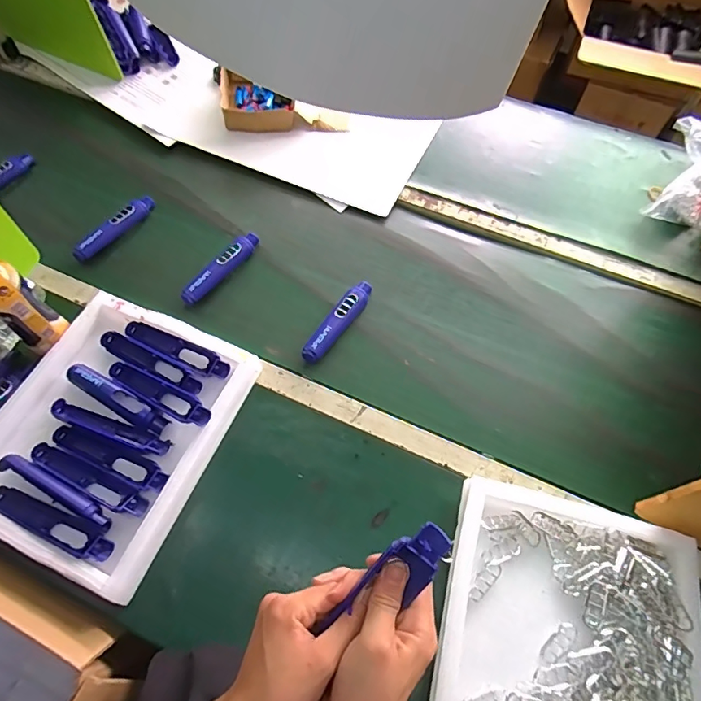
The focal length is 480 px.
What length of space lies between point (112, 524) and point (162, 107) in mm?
841

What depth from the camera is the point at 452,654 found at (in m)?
0.52

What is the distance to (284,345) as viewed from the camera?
770mm

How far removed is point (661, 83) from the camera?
5.875ft

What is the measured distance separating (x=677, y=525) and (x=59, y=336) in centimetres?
88.3

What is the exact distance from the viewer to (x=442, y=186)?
92.8cm

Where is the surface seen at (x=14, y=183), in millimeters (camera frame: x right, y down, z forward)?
(-644, -320, 914)

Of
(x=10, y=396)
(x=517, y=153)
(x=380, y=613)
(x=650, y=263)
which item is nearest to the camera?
(x=380, y=613)

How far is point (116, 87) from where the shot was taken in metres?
1.03

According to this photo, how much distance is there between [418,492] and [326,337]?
0.27 m

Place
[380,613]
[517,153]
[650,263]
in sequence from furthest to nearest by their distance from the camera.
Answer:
1. [517,153]
2. [650,263]
3. [380,613]

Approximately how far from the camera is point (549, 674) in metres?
0.54

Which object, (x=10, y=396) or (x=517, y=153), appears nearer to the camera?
(x=10, y=396)

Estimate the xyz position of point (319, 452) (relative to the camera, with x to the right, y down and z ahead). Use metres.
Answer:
(-0.045, 0.146, 0.681)

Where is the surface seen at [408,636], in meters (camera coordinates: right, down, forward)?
(0.041, 0.202, 0.338)

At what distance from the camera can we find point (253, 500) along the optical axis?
65.6 centimetres

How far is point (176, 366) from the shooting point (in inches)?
28.02

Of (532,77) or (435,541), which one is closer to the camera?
(435,541)

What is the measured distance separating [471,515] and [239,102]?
92.6 cm

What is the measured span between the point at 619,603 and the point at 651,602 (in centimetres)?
3.6

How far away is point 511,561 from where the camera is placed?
23.34 inches

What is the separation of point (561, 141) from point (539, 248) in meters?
0.28

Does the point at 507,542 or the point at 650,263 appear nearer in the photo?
the point at 507,542
